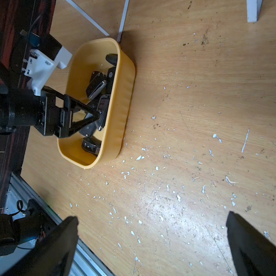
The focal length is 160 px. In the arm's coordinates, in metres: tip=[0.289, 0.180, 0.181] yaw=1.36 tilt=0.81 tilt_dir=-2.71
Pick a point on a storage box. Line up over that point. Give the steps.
Storage box: at (119, 103)
Going straight down, the gripper lands at: (210, 185)
Offset right in the image ≈ -0.154 m
Offset up in the image ≈ 0.137 m
Image right, in the arm's axes = (cos(yaw), sin(yaw)) = (cos(1.36), sin(1.36)) = (0.209, 0.978)
Image up, in the arm's axes = (-sin(yaw), cos(yaw)) = (-0.978, 0.209)
Move = offset right * image right + offset up * image up = -0.154 * (0.209, 0.978) + 0.137 * (-0.978, 0.209) = (-0.166, -0.122) m
Goal = tip + move = (0.289, 0.180) + (-0.166, -0.122) = (0.123, 0.058) m
Length of the move = sqrt((-0.166)^2 + (-0.122)^2) = 0.206 m
Lined up to begin with (within 0.02 m)? 0.206 >= 0.02, so no
